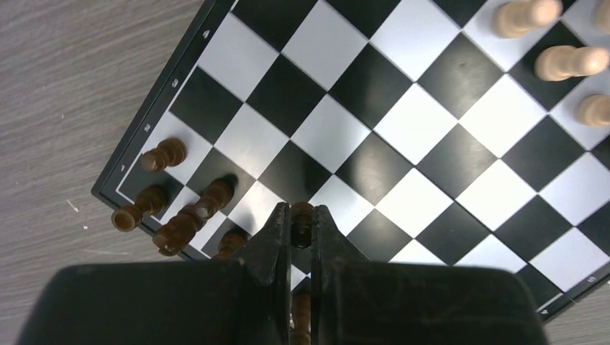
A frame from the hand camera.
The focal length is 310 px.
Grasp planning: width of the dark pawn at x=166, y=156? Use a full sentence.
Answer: The true width of the dark pawn at x=166, y=156 is 1.2 cm.
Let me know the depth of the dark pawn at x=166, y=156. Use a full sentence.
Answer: From where the picture was taken, the dark pawn at x=166, y=156 is about 16.3 cm away.
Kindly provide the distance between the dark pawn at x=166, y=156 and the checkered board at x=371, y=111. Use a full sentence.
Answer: The dark pawn at x=166, y=156 and the checkered board at x=371, y=111 sit about 11.1 cm from each other.
